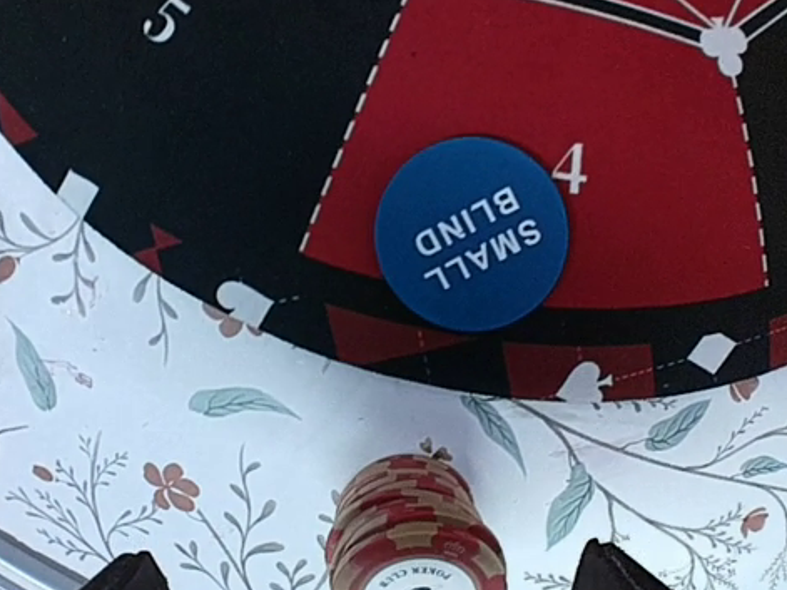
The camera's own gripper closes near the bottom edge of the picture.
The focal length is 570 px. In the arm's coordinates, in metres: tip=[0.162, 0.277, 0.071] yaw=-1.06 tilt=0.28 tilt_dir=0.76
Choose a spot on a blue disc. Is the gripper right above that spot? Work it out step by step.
Blue disc: at (473, 214)
Spot straight below the gripper: (372, 532)
Offset right in the image ≈ 0.025 m
Offset up in the image ≈ 0.063 m
Image right, in the arm's axes = (cos(yaw), sin(yaw)) = (cos(-1.06), sin(-1.06)) = (0.489, -0.872)
Image up, in the arm's axes = (-sin(yaw), cos(yaw)) = (0.872, 0.489)
Move = offset right · image right + offset up · image up = 0.025 · (0.489, -0.872) + 0.063 · (0.872, 0.489) = (0.067, 0.009) m
Target = tip + move = (0.162, 0.277) + (0.067, 0.009) = (0.229, 0.286) m
Distance to move = √(0.067² + 0.009²) = 0.068 m
Lined up (within 0.02 m)? 0.068 ≥ 0.02, so no
